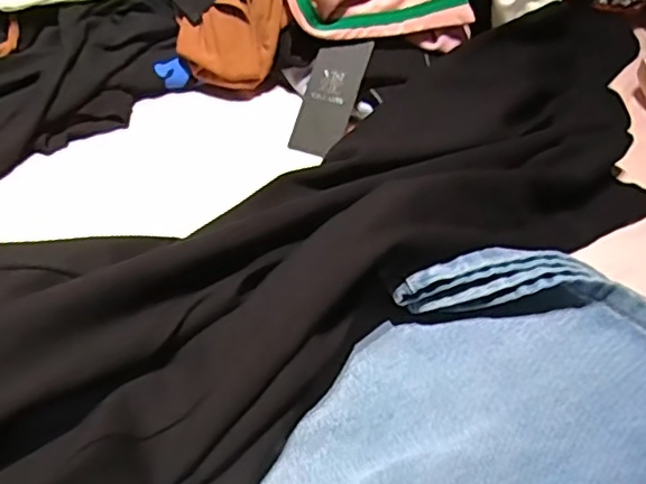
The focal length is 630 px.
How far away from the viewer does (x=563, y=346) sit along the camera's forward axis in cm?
35.5

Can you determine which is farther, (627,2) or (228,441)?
(627,2)

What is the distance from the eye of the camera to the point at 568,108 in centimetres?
52.2

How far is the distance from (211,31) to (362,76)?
14.5cm

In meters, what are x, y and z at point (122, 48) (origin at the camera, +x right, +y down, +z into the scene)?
(-0.182, -0.176, 0.573)

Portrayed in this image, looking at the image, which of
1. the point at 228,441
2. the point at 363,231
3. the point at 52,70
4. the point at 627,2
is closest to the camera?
the point at 228,441

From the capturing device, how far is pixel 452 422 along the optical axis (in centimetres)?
33.3

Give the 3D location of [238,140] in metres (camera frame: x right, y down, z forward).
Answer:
(-0.074, -0.089, 0.552)

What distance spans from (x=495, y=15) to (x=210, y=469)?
463 mm

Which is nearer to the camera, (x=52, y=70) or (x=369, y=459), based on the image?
(x=369, y=459)

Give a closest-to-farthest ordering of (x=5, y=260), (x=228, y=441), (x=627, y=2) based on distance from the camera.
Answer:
(x=228, y=441)
(x=5, y=260)
(x=627, y=2)

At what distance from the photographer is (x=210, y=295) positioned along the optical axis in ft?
1.18

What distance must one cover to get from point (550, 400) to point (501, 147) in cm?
21.0

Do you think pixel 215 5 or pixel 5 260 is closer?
pixel 5 260

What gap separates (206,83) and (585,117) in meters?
0.33

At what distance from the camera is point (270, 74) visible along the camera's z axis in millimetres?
597

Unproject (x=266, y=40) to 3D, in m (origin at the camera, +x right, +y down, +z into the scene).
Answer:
(-0.051, -0.182, 0.569)

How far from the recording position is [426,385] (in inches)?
13.77

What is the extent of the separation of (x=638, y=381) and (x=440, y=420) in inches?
4.15

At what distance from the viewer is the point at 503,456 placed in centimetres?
31.3

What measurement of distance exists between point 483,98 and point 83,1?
0.38 m

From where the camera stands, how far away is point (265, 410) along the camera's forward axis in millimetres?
308

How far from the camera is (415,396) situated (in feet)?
1.13
